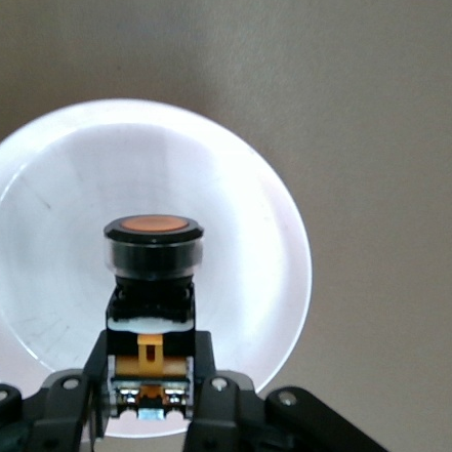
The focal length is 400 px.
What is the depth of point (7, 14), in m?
0.19
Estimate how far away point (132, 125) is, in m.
0.19
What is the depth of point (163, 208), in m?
0.20
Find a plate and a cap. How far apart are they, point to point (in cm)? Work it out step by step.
Plate: pixel (28, 262), depth: about 21.3 cm
Cap: pixel (154, 227), depth: about 14.0 cm
Offset across the image: about 7.7 cm
Depth offset = 21.3 - 14.0 = 7.3 cm
Total distance = sqrt(offset across the image^2 + depth offset^2) = sqrt(7.7^2 + 7.3^2) = 10.6 cm
